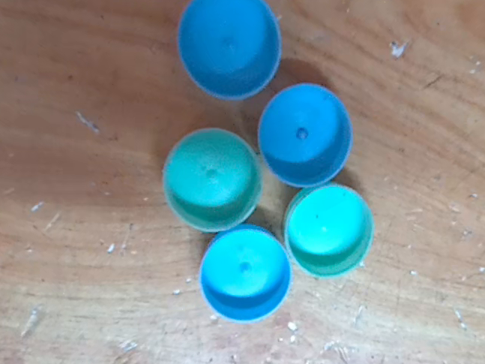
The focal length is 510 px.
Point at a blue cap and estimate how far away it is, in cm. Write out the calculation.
Pixel: (229, 36)
Endpoints: (178, 42), (280, 42)
Span in pixels = 280 − 178 = 102 px
Actual span ≈ 2.7 cm
Distance = focal length × actual span ÷ span in pixels = 510 × 2.7 ÷ 102 = 13.5 cm
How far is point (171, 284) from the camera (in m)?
0.149
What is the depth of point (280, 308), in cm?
15.8
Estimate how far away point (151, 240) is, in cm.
14.5
